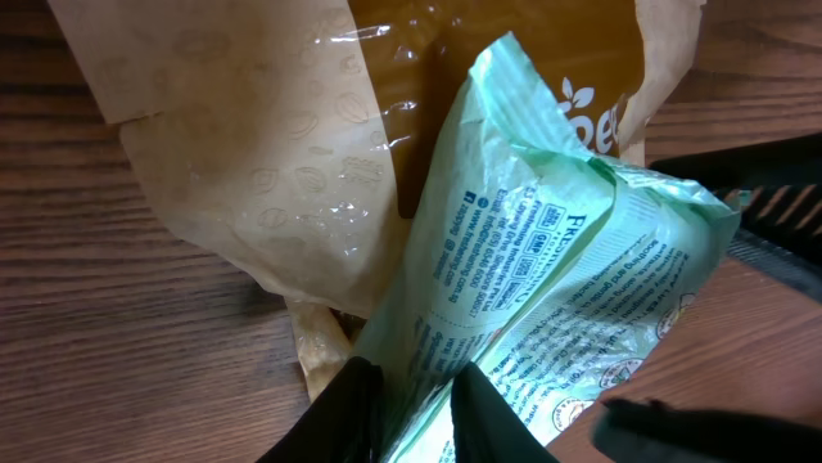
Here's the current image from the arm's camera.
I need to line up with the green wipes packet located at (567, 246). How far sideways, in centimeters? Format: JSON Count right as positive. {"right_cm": 2.9}
